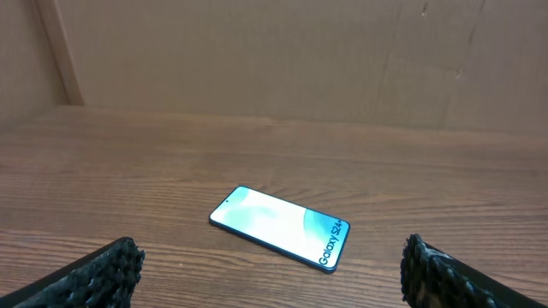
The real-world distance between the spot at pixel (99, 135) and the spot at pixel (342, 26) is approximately 50.3 centimeters.
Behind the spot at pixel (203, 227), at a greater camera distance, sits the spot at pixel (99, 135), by 19.8 centimeters.
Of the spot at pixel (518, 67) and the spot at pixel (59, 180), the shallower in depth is the spot at pixel (59, 180).
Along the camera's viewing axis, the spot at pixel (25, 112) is 57.9 centimeters out.
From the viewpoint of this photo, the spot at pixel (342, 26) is 51.7 centimeters away.
